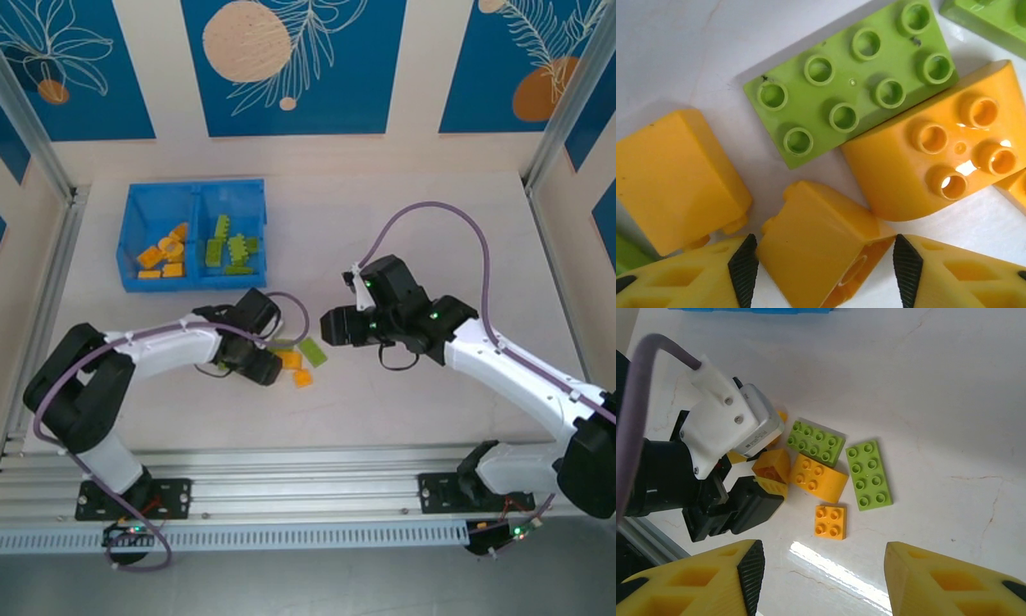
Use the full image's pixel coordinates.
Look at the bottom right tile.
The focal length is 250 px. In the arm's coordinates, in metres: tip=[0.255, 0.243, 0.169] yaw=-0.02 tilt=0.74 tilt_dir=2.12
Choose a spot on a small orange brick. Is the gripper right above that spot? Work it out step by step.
Small orange brick: pixel (831, 521)
Where the gripper would land: (897, 520)
Error right in the image ~ -0.063 m
Error up in the image ~ -0.003 m
Image right, in the arm's axes = (cos(yaw), sin(yaw)) = (cos(-0.02), sin(-0.02)) = (1.000, -0.020)
Image up, in the arm's axes = (-sin(yaw), cos(yaw)) = (0.020, 1.000)
Move = error right * image right + error up * image up = -0.063 * (1.000, -0.020) + (-0.003) * (0.020, 1.000) = (-0.063, -0.002) m
Goal = tip + move = (0.255, 0.243) + (-0.063, -0.002) = (0.192, 0.241) m
Length of the move = sqrt((-0.063)**2 + (-0.002)**2) = 0.063 m
Lined up (within 0.02 m)? 0.063 >= 0.02, so no
